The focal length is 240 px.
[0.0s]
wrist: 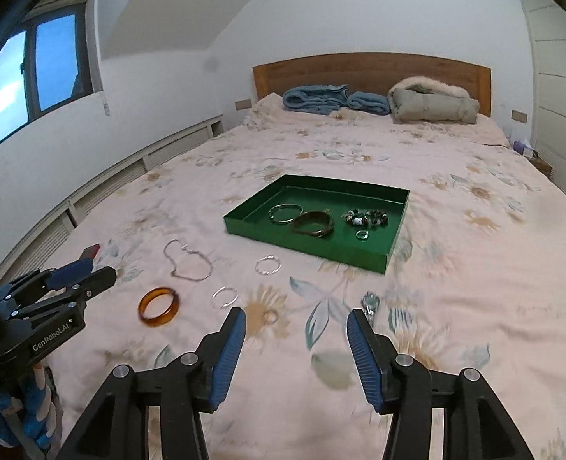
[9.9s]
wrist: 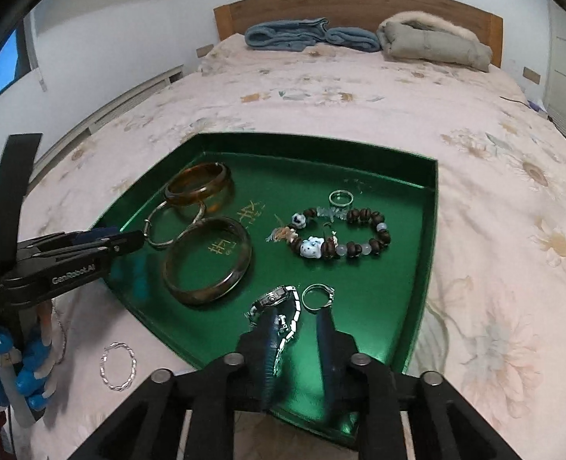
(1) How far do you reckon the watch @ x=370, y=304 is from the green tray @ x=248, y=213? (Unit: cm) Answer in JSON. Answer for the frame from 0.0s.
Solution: {"answer_cm": 31.6}
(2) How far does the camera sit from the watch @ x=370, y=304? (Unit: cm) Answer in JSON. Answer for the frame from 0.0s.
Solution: {"answer_cm": 26.8}
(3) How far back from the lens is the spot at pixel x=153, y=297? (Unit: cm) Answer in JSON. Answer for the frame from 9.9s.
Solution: {"answer_cm": 16.4}
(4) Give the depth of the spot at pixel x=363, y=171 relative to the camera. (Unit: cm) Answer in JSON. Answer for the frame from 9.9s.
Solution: {"answer_cm": 22.4}
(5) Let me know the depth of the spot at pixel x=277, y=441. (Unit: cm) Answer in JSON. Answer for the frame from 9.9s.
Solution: {"answer_cm": 8.7}
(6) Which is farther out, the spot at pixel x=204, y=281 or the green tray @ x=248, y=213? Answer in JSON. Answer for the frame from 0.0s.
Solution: {"answer": "green tray @ x=248, y=213"}
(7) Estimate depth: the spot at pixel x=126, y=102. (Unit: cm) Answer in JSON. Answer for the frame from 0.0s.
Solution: {"answer_cm": 118.0}
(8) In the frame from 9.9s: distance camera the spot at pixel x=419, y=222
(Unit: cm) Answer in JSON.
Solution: {"answer_cm": 17.2}
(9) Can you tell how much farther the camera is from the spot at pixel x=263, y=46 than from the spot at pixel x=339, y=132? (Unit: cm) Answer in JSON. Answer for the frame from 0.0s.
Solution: {"answer_cm": 53.9}
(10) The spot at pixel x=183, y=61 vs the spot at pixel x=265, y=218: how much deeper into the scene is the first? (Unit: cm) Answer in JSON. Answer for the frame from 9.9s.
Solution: {"answer_cm": 132.1}
